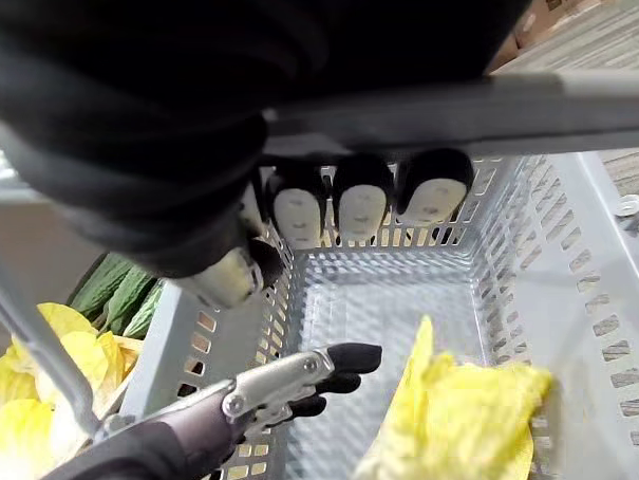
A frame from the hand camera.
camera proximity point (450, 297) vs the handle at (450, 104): handle at (450, 104)
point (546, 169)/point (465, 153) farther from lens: point (546, 169)
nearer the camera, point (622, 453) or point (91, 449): point (91, 449)
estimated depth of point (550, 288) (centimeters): 21.8
